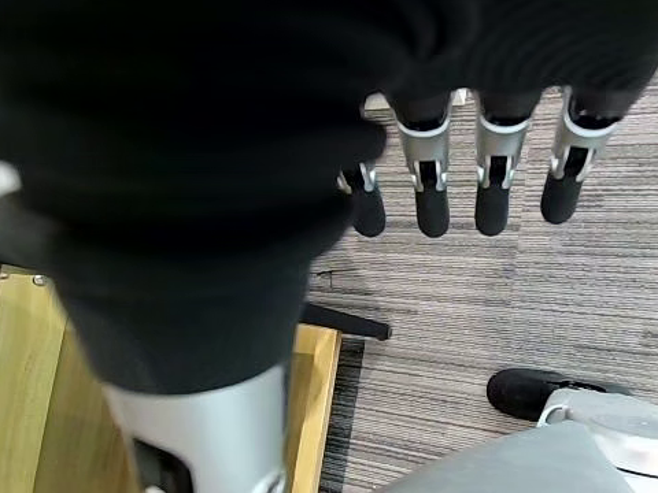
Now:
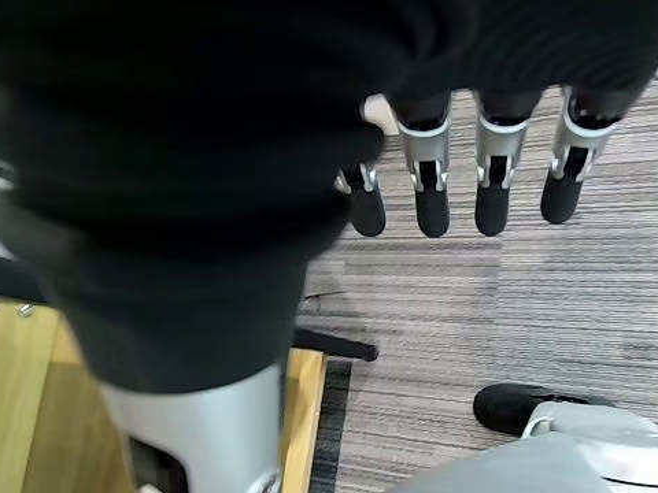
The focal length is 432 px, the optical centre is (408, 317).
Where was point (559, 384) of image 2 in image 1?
[575, 369]
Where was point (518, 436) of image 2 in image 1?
[533, 422]
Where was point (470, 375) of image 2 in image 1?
[484, 358]
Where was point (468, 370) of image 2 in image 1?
[482, 352]
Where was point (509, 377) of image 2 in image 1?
[523, 361]
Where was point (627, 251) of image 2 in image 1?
[649, 236]
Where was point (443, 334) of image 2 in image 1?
[457, 316]
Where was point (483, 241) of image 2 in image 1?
hidden
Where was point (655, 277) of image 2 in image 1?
out of view
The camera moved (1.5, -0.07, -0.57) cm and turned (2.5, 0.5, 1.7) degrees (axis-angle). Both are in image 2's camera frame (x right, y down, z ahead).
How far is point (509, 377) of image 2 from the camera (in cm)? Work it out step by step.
Match in image 1: (523, 361)
Lens distortion: small
With the camera's turn undone = (523, 361) rotated by (-2.5, -0.5, -1.7) degrees = (521, 377)
Disparity in x = 521 - 509 = 12 px
Pixels from centre = 521 - 408 = 113 px
Depth = (focal length * move right - pixels from centre * move ahead) / disparity = (432 * 1.5 - 113 * (-0.57)) / 12 = (648 - (-64.41)) / 12 = 712.41 / 12 = 59.4 cm
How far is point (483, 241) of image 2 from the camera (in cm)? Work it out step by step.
Match in image 1: hidden, so can't triangulate
Depth: about 64.3 cm
